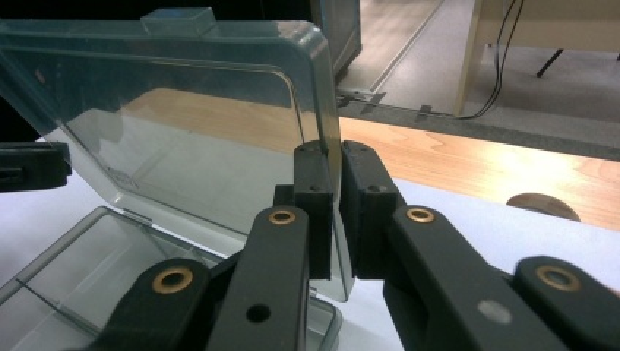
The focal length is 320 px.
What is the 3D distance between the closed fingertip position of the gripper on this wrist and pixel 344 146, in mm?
17

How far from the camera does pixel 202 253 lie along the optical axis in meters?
0.195

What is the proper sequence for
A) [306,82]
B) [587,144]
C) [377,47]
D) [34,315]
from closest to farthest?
[306,82] → [34,315] → [587,144] → [377,47]

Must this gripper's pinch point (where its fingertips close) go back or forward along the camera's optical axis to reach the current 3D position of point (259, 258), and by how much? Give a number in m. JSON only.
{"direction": "back", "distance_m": 0.053}

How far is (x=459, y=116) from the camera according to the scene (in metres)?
1.470

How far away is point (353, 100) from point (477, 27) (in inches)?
26.88

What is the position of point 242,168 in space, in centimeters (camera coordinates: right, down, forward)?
(-3.5, -0.3, 16.5)

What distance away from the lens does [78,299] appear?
0.187m

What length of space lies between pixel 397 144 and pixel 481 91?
151.9 cm

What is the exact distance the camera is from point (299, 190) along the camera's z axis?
7.9 cm

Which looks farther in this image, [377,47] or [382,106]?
[377,47]

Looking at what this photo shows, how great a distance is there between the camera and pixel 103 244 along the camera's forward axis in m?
0.213

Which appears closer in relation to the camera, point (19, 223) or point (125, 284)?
point (125, 284)

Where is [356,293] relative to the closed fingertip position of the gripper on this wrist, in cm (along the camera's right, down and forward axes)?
(2.1, 6.9, 9.1)

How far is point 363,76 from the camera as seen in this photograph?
1.881 meters

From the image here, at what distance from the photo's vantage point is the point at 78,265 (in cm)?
20.1

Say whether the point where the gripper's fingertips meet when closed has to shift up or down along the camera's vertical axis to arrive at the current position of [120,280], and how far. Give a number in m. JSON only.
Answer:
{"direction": "down", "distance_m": 0.062}

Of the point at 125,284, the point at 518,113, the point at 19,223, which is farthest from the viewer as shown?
the point at 518,113

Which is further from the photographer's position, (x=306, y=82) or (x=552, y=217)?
(x=552, y=217)

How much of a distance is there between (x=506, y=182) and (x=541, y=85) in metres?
1.654

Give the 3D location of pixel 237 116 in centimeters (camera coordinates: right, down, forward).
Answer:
(-3.0, -2.5, 13.2)

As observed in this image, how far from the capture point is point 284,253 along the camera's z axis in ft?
0.199

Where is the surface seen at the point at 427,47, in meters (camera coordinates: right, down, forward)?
(0.760, -0.823, 2.036)

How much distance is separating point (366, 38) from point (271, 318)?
8.180 feet

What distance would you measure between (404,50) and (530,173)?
78.59 inches

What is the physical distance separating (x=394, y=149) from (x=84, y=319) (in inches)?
11.18

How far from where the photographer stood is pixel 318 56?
0.094 meters
